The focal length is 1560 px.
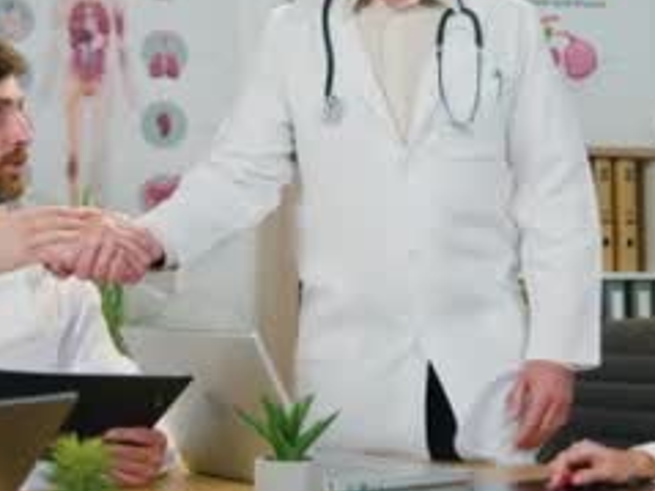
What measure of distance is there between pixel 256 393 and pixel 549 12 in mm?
3524

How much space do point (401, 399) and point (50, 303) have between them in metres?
0.62

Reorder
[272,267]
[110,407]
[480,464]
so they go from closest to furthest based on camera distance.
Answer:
[110,407], [480,464], [272,267]

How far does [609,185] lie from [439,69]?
2635mm

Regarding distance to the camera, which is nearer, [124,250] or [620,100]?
[124,250]

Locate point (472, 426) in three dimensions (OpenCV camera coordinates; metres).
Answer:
(0.22, 0.27, 2.34)

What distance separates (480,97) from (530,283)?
30cm

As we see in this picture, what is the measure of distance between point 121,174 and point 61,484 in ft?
11.7

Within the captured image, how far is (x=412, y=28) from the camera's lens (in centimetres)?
250

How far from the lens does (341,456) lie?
2.16 m

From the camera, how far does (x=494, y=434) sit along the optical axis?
92.2 inches

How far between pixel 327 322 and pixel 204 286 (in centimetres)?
240

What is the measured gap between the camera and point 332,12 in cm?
253

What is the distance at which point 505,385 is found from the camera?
7.79ft

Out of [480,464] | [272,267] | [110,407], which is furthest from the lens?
[272,267]

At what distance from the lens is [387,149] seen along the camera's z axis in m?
2.41

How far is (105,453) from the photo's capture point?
4.26 feet

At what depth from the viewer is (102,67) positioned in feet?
15.7

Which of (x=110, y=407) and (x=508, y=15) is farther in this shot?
(x=508, y=15)

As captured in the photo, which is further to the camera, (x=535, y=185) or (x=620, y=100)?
(x=620, y=100)

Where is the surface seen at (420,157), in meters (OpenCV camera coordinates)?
(0.14, -0.14, 2.41)

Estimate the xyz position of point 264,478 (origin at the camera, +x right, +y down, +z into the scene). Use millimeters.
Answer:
(-65, 243, 1643)

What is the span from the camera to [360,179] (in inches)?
95.5
